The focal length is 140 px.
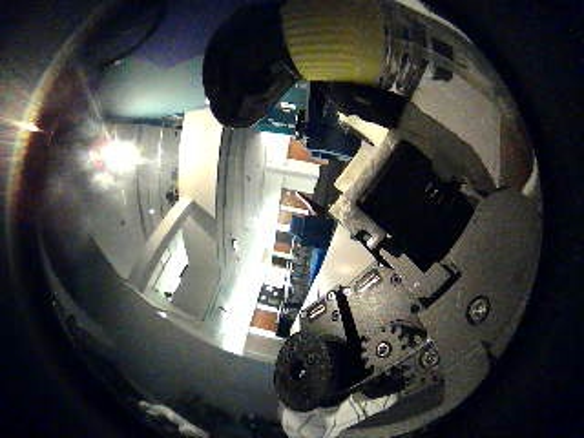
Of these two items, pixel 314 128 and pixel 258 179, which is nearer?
pixel 314 128

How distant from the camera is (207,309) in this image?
3.328 m

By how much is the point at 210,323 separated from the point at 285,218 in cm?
499.8

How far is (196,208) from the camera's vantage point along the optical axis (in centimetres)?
351.2

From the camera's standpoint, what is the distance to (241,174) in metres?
4.430

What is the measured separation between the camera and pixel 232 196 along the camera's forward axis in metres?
4.197

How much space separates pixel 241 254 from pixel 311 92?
5.607 metres

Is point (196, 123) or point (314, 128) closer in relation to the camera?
point (314, 128)

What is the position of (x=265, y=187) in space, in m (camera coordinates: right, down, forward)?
(-1.051, -1.257, 5.936)

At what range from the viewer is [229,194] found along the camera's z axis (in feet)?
13.146

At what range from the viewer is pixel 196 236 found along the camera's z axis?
3.665m

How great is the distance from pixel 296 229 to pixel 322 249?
163.9cm

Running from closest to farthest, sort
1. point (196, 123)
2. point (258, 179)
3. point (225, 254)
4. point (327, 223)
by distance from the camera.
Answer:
point (327, 223), point (196, 123), point (225, 254), point (258, 179)

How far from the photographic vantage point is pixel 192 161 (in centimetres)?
325.7

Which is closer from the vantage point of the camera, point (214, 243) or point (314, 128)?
point (314, 128)

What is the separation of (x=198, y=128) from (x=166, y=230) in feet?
9.454

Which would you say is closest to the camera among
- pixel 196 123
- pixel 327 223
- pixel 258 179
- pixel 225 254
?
pixel 327 223

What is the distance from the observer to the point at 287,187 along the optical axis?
5.843 metres

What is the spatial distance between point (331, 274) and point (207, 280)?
15.680 ft

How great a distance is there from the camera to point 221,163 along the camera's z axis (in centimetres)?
337.3

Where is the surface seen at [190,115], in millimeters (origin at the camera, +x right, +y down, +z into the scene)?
(-2883, -2919, 2855)

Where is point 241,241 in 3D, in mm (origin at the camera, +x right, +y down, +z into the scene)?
(-1885, 1038, 5239)

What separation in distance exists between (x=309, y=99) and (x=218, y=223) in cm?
370.8
